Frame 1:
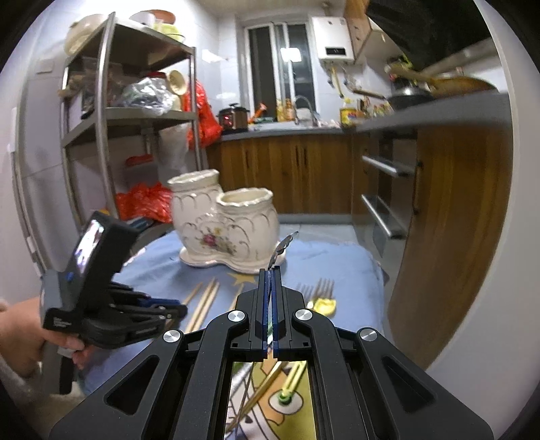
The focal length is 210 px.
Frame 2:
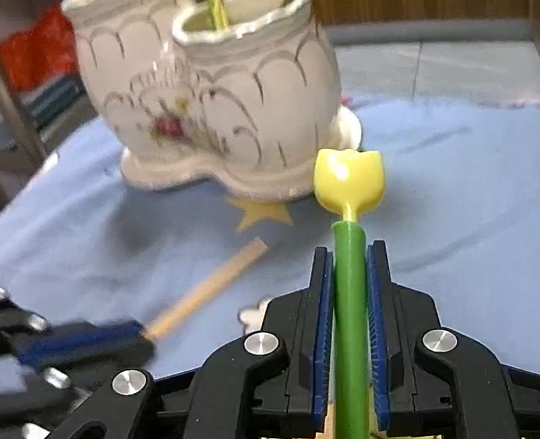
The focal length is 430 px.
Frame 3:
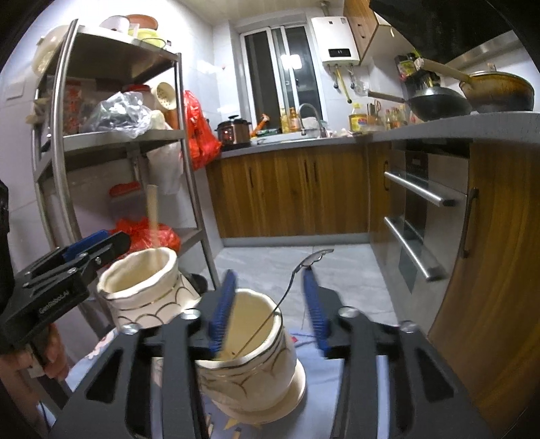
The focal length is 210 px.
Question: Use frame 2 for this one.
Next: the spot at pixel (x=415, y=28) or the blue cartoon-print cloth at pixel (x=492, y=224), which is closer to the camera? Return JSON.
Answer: {"answer": "blue cartoon-print cloth at pixel (x=492, y=224)"}

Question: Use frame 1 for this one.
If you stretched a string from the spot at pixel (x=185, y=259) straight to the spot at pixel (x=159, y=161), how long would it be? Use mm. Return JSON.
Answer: {"answer_mm": 998}

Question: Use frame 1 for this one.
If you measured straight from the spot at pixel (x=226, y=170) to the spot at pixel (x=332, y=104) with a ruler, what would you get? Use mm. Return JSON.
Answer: {"answer_mm": 1236}

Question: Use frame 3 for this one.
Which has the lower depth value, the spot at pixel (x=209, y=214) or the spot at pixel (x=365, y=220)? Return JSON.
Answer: {"answer": "spot at pixel (x=365, y=220)"}

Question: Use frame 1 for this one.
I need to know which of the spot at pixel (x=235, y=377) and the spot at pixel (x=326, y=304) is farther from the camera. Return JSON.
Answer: {"answer": "spot at pixel (x=326, y=304)"}

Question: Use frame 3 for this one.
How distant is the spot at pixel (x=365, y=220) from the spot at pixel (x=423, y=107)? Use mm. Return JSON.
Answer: {"answer_mm": 918}

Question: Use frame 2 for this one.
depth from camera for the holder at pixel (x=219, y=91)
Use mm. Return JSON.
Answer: {"answer_mm": 209}

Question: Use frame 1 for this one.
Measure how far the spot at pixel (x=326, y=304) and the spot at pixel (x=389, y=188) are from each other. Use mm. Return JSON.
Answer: {"answer_mm": 656}

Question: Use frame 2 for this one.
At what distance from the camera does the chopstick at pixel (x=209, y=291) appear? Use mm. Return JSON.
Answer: {"answer_mm": 236}

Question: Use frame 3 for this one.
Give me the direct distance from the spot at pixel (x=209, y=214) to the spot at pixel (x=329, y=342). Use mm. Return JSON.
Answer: {"answer_mm": 1625}

